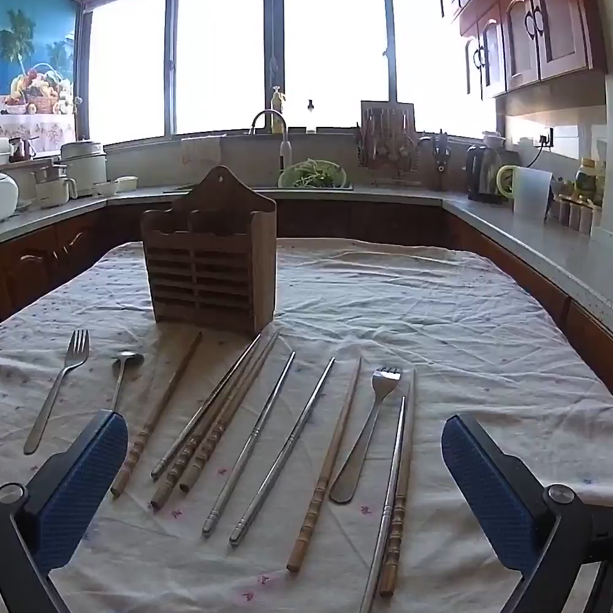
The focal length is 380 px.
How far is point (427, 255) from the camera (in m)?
0.687
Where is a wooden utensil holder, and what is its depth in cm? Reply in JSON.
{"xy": [211, 247], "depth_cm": 39.7}
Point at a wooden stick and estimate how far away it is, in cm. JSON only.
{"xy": [310, 521], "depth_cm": 19.8}
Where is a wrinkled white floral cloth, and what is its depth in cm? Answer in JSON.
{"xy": [170, 604], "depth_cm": 14.3}
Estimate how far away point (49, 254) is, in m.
1.218
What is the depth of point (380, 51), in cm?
172.4
